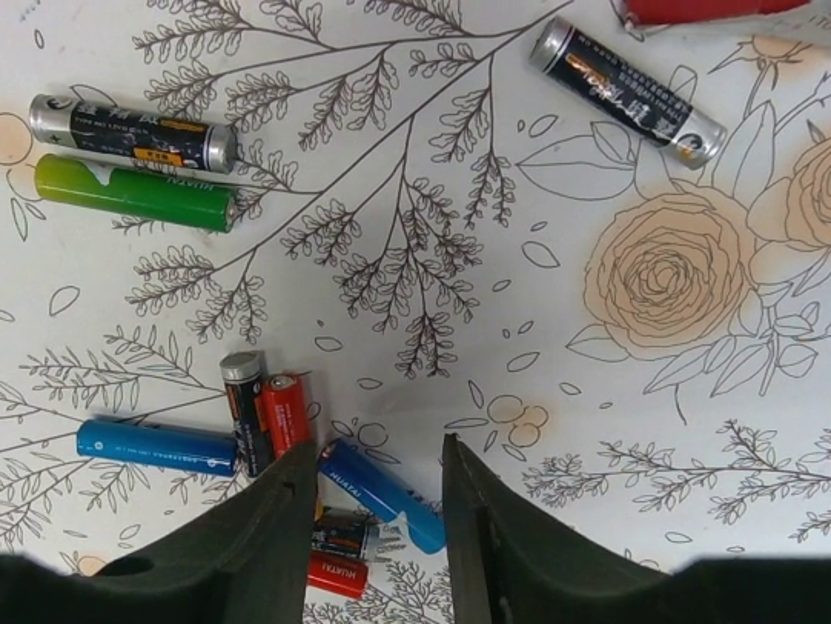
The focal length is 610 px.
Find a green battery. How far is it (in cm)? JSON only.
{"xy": [197, 203], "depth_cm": 13.1}
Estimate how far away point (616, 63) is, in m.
0.117
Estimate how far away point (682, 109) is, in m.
0.119
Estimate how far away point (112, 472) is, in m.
0.177
